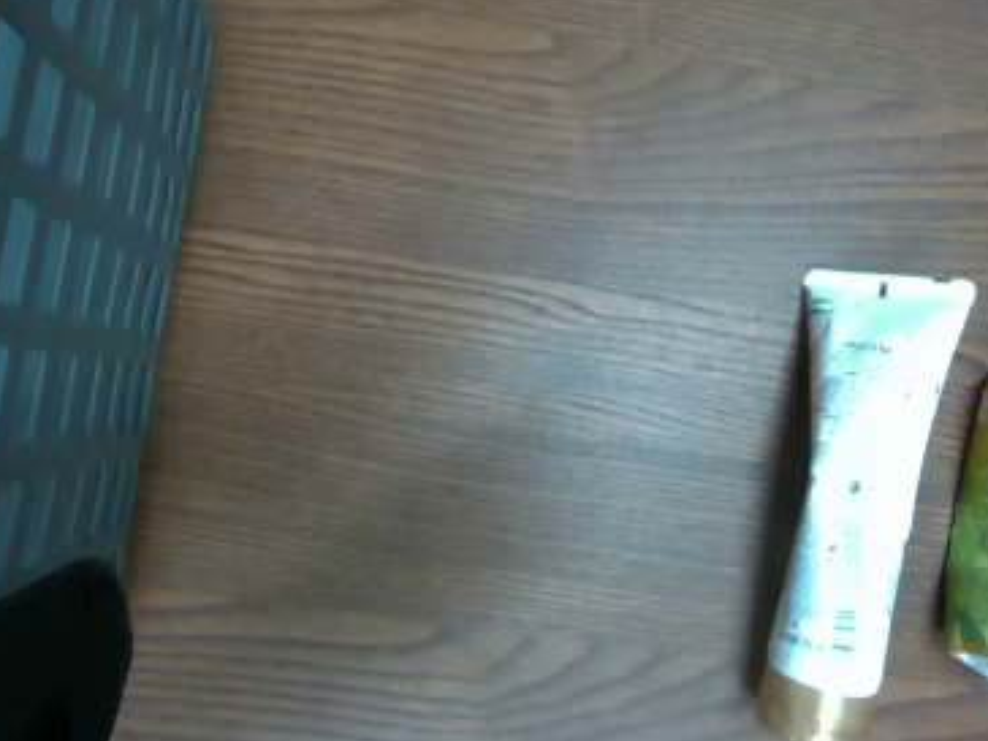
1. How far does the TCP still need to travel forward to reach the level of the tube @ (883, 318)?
approx. 0.285 metres
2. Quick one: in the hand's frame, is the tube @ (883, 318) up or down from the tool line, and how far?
0.112 metres down
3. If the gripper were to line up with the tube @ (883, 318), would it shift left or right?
right
